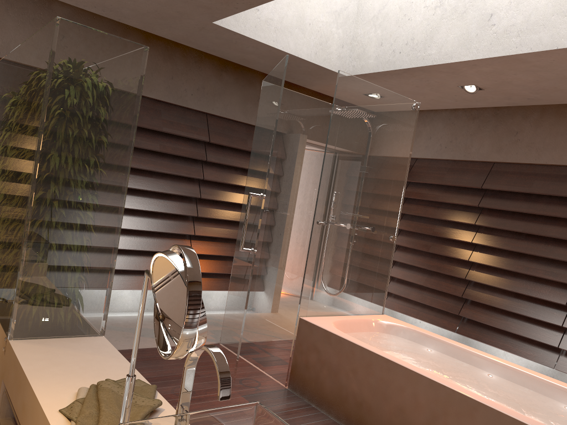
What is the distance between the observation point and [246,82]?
517cm

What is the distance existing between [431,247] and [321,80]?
2.18m

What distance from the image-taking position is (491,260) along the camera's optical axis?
16.0 ft

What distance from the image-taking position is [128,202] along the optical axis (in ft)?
14.8

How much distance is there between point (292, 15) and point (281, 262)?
211 cm

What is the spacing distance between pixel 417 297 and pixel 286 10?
3330 millimetres

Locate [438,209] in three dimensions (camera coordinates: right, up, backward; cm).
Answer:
(172, 3, -544)

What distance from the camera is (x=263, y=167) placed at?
3.33 metres

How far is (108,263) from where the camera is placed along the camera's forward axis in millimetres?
1999

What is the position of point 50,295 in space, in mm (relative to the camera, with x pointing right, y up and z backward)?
(-893, -319, -1879)

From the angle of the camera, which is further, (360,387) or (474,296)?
(474,296)

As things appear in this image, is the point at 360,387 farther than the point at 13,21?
No

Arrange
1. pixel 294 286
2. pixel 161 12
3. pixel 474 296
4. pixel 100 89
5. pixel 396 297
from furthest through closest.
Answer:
pixel 396 297, pixel 474 296, pixel 294 286, pixel 161 12, pixel 100 89

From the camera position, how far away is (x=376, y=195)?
12.1 ft

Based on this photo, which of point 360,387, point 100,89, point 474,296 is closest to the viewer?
point 100,89

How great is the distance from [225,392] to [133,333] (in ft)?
10.7

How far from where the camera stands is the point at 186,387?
3.60 ft

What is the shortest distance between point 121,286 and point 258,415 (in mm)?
3706

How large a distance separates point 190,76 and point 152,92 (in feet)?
1.41

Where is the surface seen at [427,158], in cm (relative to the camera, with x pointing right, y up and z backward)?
(167, 63, -570)

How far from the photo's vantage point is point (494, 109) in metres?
5.08

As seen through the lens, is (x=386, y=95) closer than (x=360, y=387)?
No

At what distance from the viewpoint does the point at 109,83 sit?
75.3 inches
